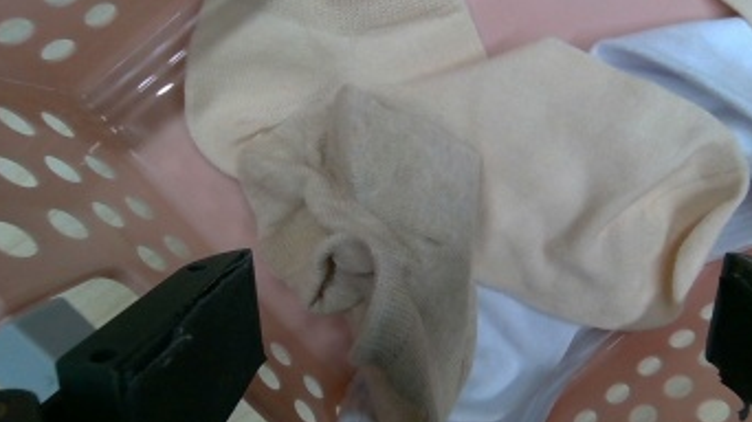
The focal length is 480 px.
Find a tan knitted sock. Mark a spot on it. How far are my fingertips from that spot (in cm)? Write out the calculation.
Where the fingertips would meet: at (483, 271), depth ≈ 11.2 cm
Tan knitted sock: at (359, 176), depth ≈ 13.1 cm
Ahead = object depth - fingertip depth = 13.1 - 11.2 = 1.9 cm
Right of the fingertips ≈ -3.2 cm
Down from the fingertips ≈ -2.5 cm
Total distance = √(ahead² + right² + down²) = √(1.9² + (-3.2)² + (-2.5)²) = 4.5 cm
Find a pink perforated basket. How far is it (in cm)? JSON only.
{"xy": [104, 203], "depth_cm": 12.5}
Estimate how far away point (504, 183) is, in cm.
15.6
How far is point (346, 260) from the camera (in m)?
0.131
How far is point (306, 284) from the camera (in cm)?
14.4
